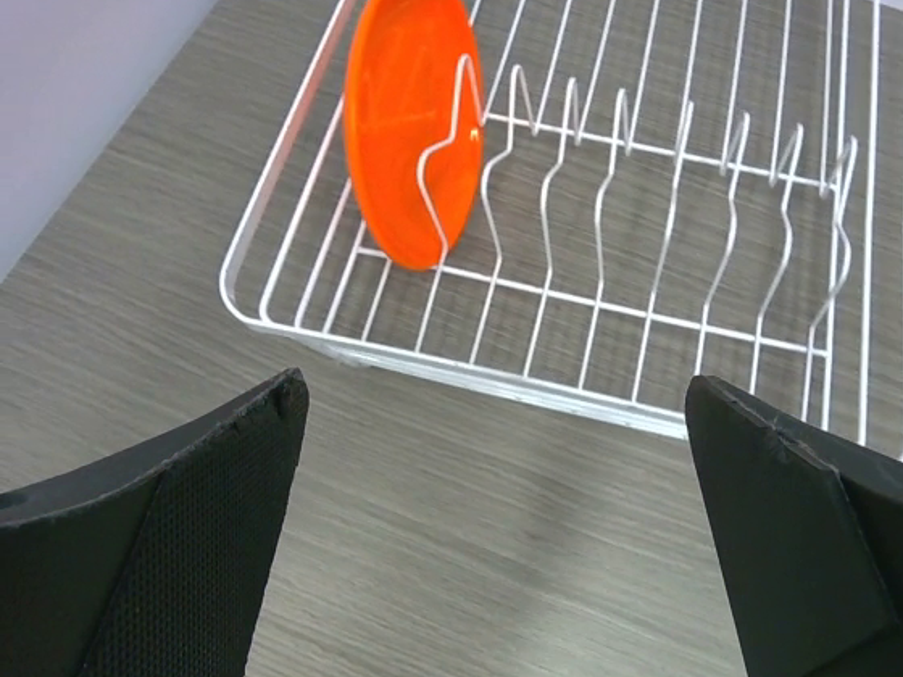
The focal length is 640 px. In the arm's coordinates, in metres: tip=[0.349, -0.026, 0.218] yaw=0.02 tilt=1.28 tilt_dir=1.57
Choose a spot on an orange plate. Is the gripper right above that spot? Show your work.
Orange plate: at (413, 36)
Spot straight below the gripper: (489, 500)
Gap right in the image ≈ -0.040 m
Gap up in the image ≈ 0.202 m
Image right, in the arm's axes = (cos(yaw), sin(yaw)) = (cos(0.02), sin(0.02)) = (1.000, 0.020)
Image up, in the arm's axes = (-sin(yaw), cos(yaw)) = (-0.020, 1.000)
Move = gap right × image right + gap up × image up = -0.040 × (1.000, 0.020) + 0.202 × (-0.020, 1.000) = (-0.044, 0.201) m
New position = tip + move = (0.349, -0.026) + (-0.044, 0.201) = (0.305, 0.175) m
Distance to move = √((-0.044)² + 0.201²) = 0.206 m
Lined up (within 0.02 m)? 0.206 ≥ 0.02, so no
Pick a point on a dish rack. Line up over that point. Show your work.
Dish rack: at (665, 231)
Spot straight below the gripper: (489, 500)
Gap right in the image ≈ 0.108 m
Gap up in the image ≈ 0.161 m
Image right, in the arm's axes = (cos(yaw), sin(yaw)) = (cos(0.02), sin(0.02)) = (1.000, 0.020)
Image up, in the arm's axes = (-sin(yaw), cos(yaw)) = (-0.020, 1.000)
Move = gap right × image right + gap up × image up = 0.108 × (1.000, 0.020) + 0.161 × (-0.020, 1.000) = (0.105, 0.163) m
New position = tip + move = (0.349, -0.026) + (0.105, 0.163) = (0.454, 0.137) m
Distance to move = √(0.105² + 0.163²) = 0.194 m
Lined up to begin with (within 0.02 m)? 0.194 ≥ 0.02, so no
